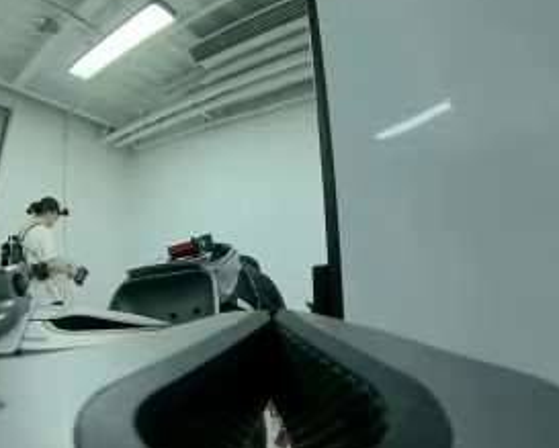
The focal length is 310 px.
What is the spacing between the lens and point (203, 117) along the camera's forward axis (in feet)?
10.20

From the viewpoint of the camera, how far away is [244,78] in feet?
7.33

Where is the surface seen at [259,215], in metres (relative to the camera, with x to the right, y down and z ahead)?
(-0.185, -0.071, 2.810)

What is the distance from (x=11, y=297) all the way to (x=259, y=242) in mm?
2632

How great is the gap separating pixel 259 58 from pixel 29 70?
7.035ft

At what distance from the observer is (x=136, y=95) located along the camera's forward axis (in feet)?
9.63

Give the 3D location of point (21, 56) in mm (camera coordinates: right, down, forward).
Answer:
(-2426, -1447, 2082)

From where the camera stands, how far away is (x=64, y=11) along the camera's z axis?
5.055ft

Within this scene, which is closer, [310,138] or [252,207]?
[310,138]

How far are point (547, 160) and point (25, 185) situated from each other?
3941mm

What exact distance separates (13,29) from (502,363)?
3284 mm

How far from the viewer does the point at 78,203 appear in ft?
10.66

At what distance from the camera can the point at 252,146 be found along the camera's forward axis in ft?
9.37

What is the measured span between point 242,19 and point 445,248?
2.07m

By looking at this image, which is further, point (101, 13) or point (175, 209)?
point (175, 209)

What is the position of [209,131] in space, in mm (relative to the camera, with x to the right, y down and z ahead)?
(-745, -966, 3131)

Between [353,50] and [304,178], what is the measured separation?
7.280 ft

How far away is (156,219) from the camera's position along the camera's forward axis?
11.458ft

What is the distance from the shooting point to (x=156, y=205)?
11.492 feet

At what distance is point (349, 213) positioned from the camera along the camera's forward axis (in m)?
0.38

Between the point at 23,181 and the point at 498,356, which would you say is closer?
the point at 498,356

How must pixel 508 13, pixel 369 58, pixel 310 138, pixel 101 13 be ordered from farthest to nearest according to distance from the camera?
1. pixel 310 138
2. pixel 101 13
3. pixel 369 58
4. pixel 508 13

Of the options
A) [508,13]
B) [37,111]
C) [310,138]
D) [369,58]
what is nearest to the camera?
[508,13]
